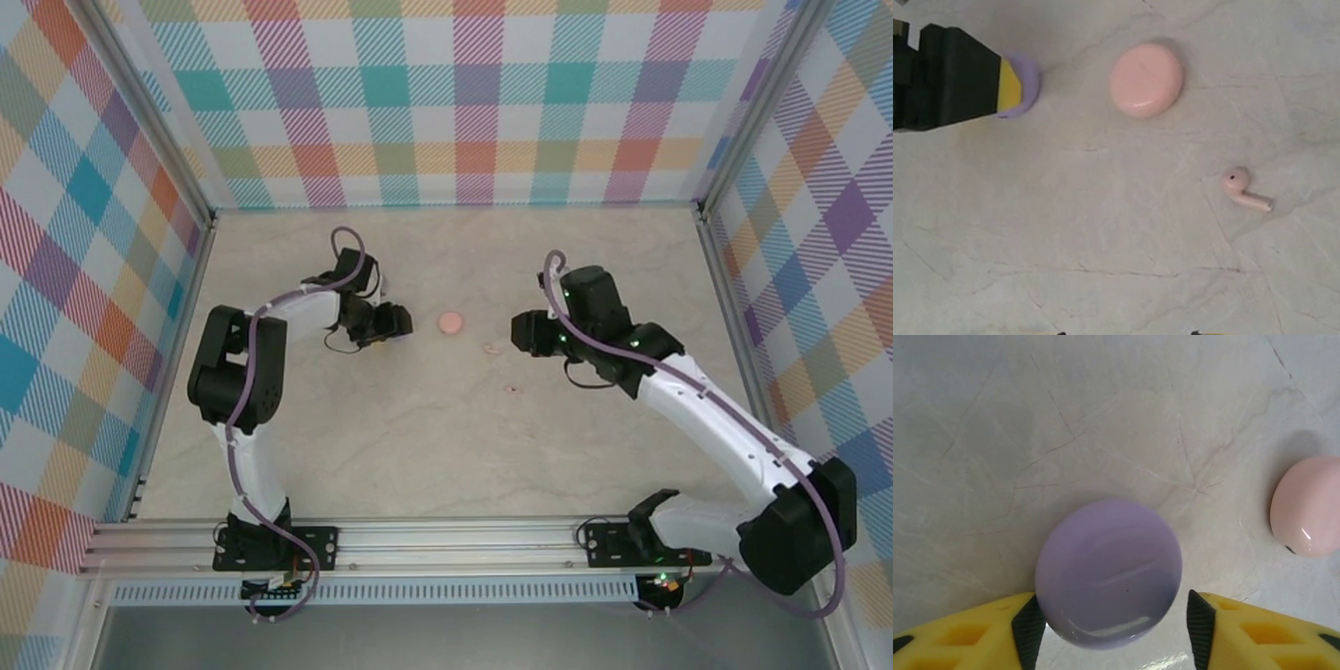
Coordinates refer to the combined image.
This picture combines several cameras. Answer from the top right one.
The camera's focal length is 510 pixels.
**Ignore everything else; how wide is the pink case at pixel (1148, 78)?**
49 millimetres.

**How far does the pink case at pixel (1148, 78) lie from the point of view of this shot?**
322 millimetres.

